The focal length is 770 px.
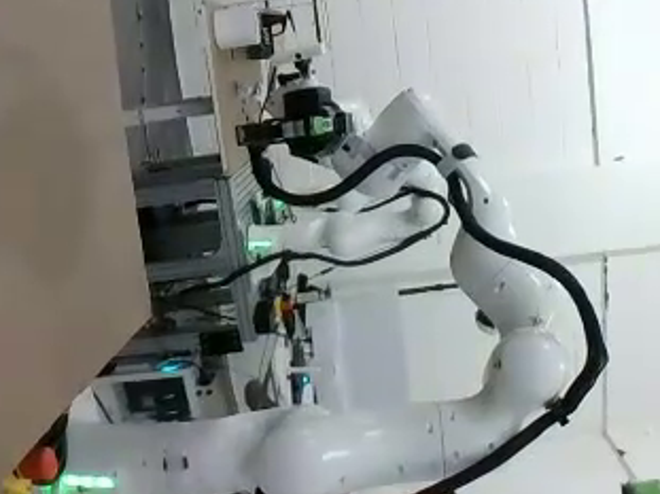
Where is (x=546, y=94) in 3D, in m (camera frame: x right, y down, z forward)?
(1.172, -0.843, 4.033)

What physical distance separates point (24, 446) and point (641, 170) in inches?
154.29

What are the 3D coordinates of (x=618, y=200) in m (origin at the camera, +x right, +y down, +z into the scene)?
(1.602, -0.273, 4.077)

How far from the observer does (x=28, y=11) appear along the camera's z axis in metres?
0.859

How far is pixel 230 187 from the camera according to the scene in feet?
8.678

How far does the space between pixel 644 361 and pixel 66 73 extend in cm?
392.3

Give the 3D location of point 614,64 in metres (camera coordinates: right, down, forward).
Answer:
(1.549, -1.018, 3.955)

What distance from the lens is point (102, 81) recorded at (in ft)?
3.832

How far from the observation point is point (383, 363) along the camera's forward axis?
2.649 metres

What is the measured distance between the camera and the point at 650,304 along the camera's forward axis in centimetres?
411.7

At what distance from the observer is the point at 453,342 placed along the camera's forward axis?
13.330 feet

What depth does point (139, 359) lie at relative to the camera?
112.16 inches

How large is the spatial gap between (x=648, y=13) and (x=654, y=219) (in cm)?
115.7

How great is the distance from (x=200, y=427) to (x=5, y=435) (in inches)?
15.30

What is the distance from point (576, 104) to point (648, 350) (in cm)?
146.4

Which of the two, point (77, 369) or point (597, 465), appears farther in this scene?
point (597, 465)

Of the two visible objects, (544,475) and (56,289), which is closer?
(56,289)

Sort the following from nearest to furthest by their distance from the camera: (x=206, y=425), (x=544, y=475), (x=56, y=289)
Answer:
(x=56, y=289) → (x=206, y=425) → (x=544, y=475)

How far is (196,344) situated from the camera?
9.137ft

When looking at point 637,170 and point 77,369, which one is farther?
point 637,170

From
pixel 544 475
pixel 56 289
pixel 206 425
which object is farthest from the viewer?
pixel 544 475

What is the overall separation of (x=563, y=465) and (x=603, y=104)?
1.972 metres

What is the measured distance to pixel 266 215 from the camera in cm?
306.7
